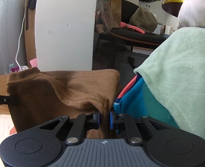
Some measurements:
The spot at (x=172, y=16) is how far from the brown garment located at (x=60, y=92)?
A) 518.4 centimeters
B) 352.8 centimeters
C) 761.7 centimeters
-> B
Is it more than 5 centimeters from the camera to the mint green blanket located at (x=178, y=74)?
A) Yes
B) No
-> A
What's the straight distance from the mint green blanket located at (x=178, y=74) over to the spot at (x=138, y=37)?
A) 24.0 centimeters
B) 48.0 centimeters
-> B
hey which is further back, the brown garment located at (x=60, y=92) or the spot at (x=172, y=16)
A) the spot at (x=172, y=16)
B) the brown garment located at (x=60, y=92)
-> A
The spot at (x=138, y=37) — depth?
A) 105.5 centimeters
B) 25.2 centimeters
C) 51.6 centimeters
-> C
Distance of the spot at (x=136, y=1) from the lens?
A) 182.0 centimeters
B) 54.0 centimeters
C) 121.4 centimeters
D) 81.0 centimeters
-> D
